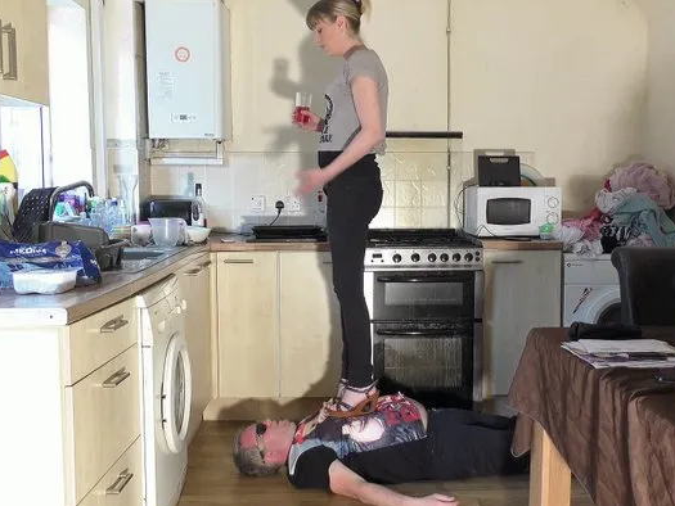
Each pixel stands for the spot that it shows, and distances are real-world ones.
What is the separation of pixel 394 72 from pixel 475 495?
2430 mm

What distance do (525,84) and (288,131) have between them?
140 cm

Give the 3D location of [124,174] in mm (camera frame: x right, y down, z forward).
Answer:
(-1102, -409, 3917)

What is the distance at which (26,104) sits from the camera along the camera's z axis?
7.90 ft

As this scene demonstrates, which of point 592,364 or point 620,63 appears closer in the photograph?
point 592,364

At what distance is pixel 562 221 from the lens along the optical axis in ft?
13.0

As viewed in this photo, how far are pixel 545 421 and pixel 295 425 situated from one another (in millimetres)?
1256

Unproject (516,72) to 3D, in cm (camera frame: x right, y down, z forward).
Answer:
(104, -105, 428)

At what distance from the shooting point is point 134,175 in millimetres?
3934

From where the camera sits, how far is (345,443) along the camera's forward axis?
9.28 feet

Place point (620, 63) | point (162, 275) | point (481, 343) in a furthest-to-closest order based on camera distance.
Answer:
point (620, 63) → point (481, 343) → point (162, 275)

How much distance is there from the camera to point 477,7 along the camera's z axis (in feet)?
13.9

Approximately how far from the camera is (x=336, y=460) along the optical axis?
2.73 m

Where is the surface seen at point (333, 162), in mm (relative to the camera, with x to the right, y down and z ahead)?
(-14, -345, 2844)

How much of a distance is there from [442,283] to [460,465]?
100 cm

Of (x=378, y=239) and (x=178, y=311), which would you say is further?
(x=378, y=239)

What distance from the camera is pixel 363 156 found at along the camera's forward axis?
9.34 ft

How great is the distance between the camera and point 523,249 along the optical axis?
12.0 ft

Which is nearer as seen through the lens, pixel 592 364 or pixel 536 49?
pixel 592 364

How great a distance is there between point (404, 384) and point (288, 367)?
0.59 meters

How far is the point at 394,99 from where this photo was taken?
168 inches

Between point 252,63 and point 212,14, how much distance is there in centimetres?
46

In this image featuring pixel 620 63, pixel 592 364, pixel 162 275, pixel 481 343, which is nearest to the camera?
pixel 592 364
